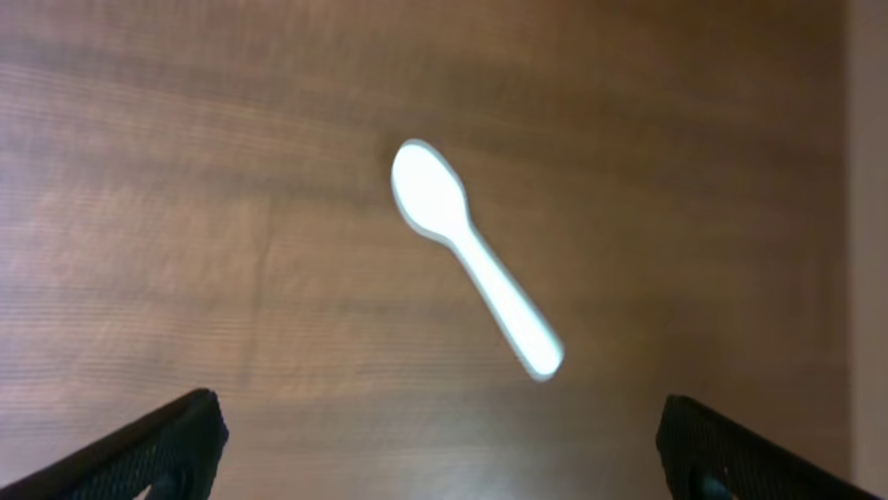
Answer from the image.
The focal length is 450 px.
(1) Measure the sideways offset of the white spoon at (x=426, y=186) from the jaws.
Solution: Left 8 millimetres
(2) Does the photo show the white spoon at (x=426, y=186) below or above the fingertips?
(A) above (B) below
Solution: A
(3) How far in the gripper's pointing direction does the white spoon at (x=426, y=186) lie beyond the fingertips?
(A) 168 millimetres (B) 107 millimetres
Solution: A
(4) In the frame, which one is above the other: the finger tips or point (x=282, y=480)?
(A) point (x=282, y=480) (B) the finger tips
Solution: B
